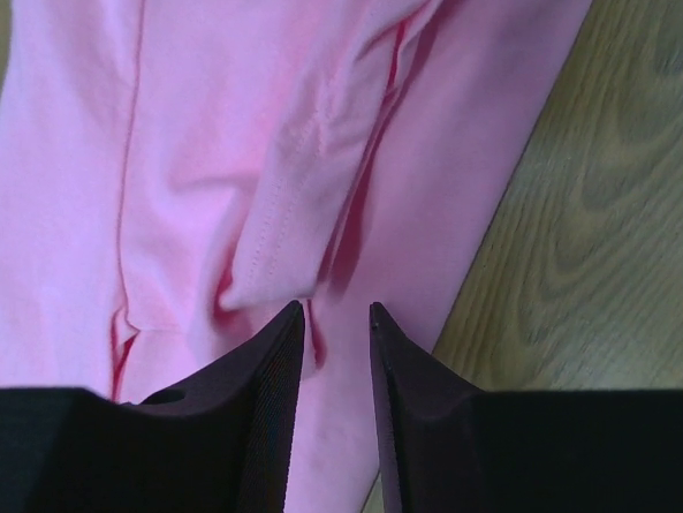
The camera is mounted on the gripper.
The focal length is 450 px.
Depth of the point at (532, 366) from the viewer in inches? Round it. 6 inches
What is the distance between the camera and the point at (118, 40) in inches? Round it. 7 inches
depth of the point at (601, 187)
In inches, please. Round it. 5 inches
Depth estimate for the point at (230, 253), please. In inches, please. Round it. 6 inches
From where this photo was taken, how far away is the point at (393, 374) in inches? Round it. 3 inches
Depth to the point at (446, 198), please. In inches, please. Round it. 6 inches
